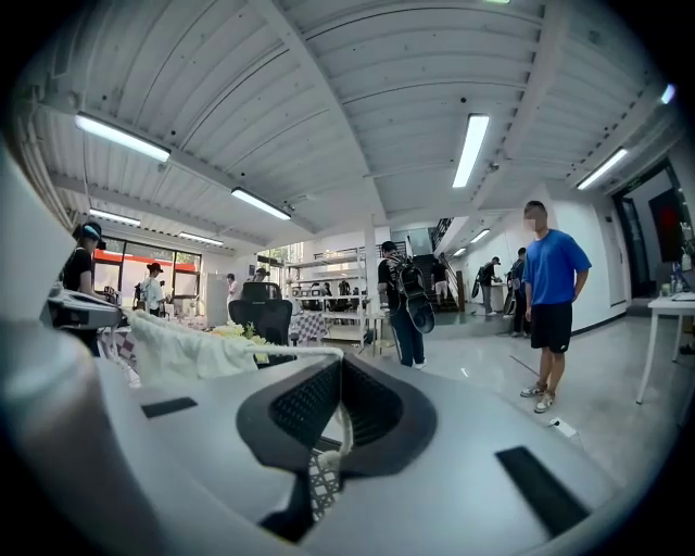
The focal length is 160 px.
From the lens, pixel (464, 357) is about 6.5 ft away.
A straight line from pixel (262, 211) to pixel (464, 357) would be 15.1 ft long.
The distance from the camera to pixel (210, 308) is 13.8 ft.
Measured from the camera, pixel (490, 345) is 7.1 ft away.
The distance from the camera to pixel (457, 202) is 9.8 ft.
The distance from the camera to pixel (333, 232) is 13.6 ft.
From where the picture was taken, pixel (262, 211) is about 10.4 ft away.
